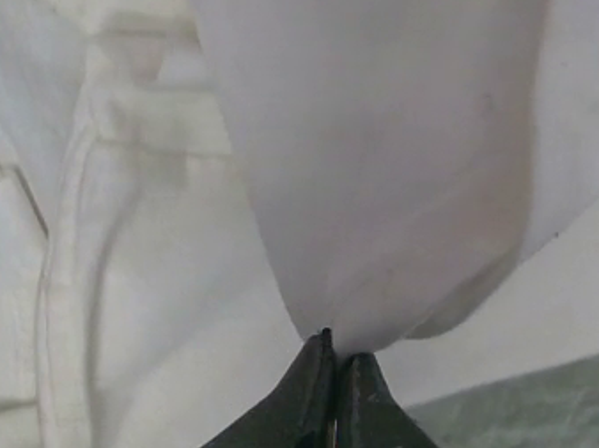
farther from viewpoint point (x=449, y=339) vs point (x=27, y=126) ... point (x=449, y=339)
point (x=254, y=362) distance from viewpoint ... 22.2cm
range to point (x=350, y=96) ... 19.2cm
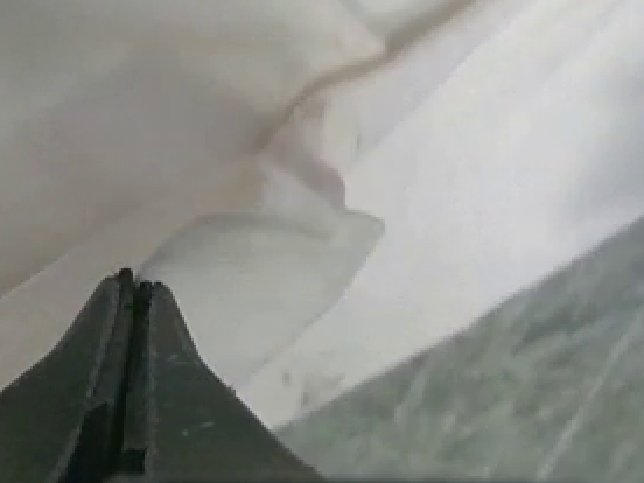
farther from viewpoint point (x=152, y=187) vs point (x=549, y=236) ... point (x=549, y=236)
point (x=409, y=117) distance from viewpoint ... 24.8cm
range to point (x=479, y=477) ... 38.7cm
